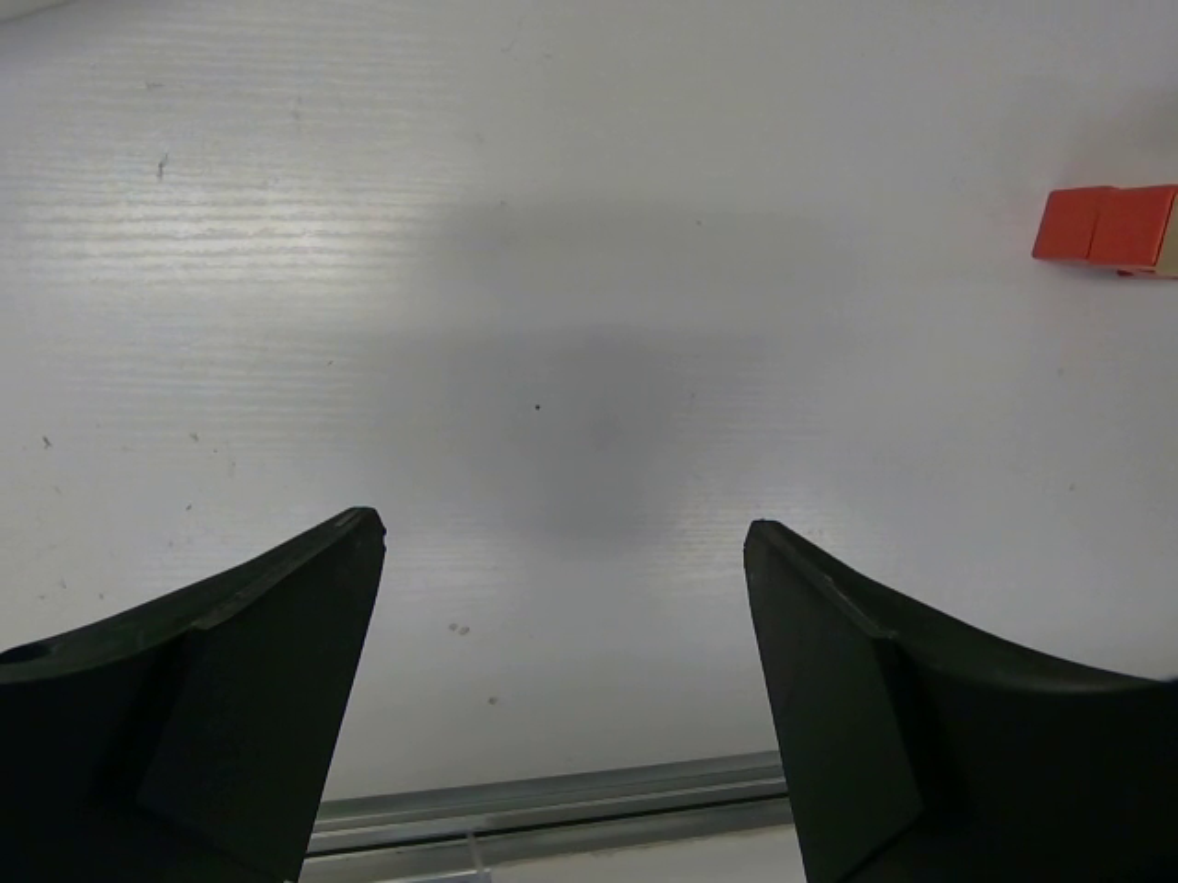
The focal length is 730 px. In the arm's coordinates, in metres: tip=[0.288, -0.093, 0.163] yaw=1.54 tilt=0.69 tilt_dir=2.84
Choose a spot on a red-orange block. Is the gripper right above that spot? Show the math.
Red-orange block: pixel (1074, 210)
Going straight down, the gripper lands at: (497, 407)
Offset right in the image ≈ 0.247 m
Offset up in the image ≈ 0.082 m
Image right, in the arm's axes = (cos(yaw), sin(yaw)) = (cos(1.54), sin(1.54)) = (0.031, 1.000)
Image up, in the arm's axes = (-sin(yaw), cos(yaw)) = (-1.000, 0.031)
Move = offset right · image right + offset up · image up = 0.247 · (0.031, 1.000) + 0.082 · (-1.000, 0.031) = (-0.074, 0.250) m
Target = tip + move = (0.288, -0.093) + (-0.074, 0.250) = (0.214, 0.157) m
Length of the move = √((-0.074)² + 0.250²) = 0.261 m
Lined up (within 0.02 m)? 0.261 ≥ 0.02, so no
